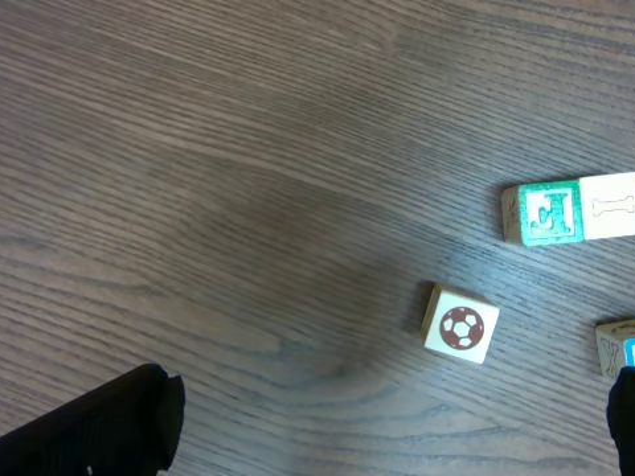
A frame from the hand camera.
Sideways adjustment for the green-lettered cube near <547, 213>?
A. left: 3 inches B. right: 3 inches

B. right: 3 inches

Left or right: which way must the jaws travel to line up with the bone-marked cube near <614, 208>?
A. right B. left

A. right

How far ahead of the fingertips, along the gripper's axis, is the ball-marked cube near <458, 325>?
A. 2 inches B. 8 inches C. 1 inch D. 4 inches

D. 4 inches

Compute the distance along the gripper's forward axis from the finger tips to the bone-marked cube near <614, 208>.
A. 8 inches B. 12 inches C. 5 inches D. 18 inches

C. 5 inches

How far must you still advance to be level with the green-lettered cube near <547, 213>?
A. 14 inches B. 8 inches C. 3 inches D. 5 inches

D. 5 inches

